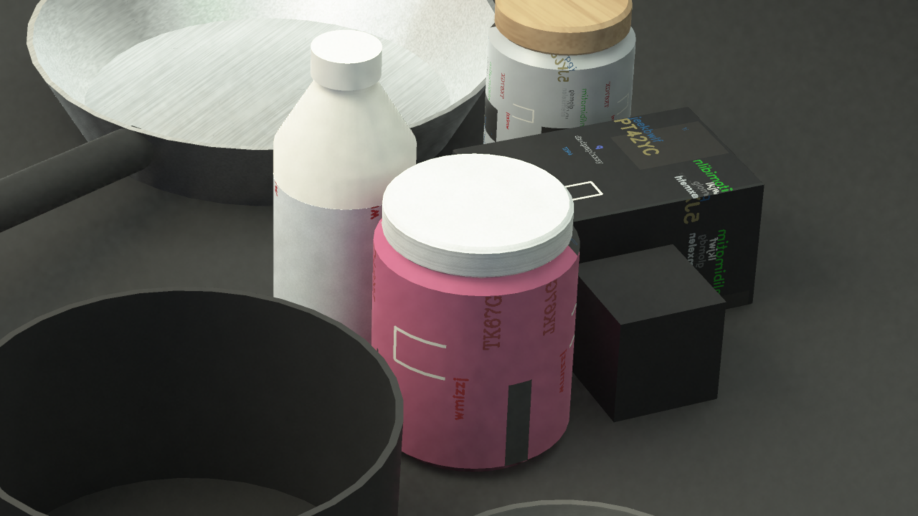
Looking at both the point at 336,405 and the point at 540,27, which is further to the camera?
the point at 540,27

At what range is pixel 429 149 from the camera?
1475mm

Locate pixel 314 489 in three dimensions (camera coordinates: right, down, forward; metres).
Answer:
(-0.059, 0.095, 1.241)

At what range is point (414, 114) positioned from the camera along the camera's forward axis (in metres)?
1.529

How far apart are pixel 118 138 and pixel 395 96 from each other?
7.27 inches

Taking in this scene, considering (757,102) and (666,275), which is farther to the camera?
(757,102)

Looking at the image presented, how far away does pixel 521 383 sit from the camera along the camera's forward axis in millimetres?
1251

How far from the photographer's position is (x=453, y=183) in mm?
1259

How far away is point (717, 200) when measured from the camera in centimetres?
135.4

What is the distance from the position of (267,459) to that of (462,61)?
36.1 centimetres

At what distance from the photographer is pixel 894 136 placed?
1.534m

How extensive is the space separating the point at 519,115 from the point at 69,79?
0.249m

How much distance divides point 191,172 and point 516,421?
258 mm

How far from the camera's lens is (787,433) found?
1.307 meters

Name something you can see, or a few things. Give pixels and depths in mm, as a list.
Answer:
- bottle [336, 180]: 1271 mm
- cube [647, 333]: 1292 mm

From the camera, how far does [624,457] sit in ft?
4.226

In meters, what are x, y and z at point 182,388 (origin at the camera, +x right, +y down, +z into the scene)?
(-0.113, 0.054, 1.237)

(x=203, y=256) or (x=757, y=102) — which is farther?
(x=757, y=102)
